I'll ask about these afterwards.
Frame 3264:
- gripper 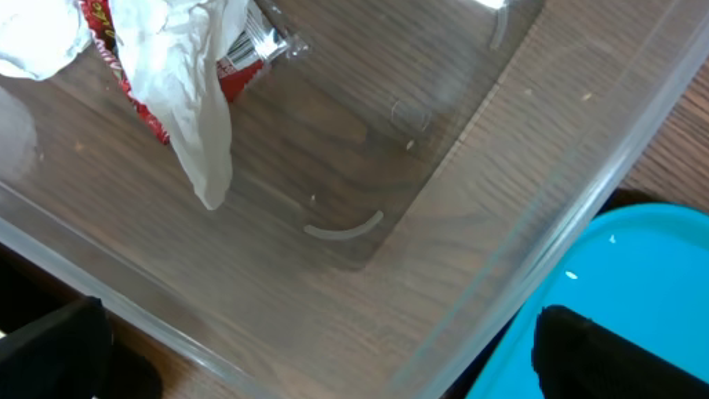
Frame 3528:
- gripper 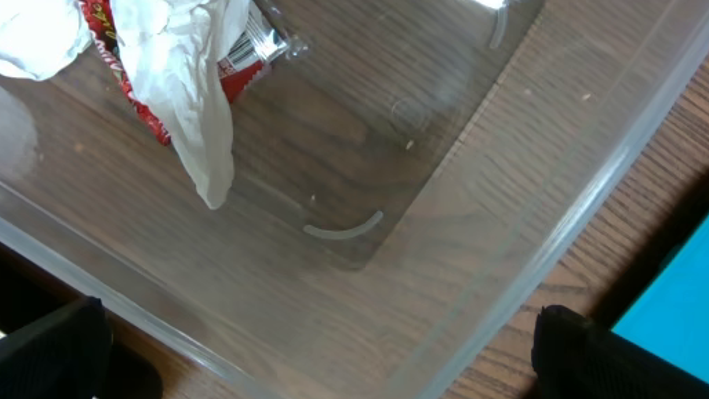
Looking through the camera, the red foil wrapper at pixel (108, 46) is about 17.3 cm away.
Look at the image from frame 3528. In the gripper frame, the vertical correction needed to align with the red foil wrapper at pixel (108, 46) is 3.7 cm up.
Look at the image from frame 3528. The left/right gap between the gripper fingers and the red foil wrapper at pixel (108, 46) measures 8.3 cm left.
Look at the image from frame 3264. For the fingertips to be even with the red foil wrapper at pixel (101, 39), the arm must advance 10.6 cm.
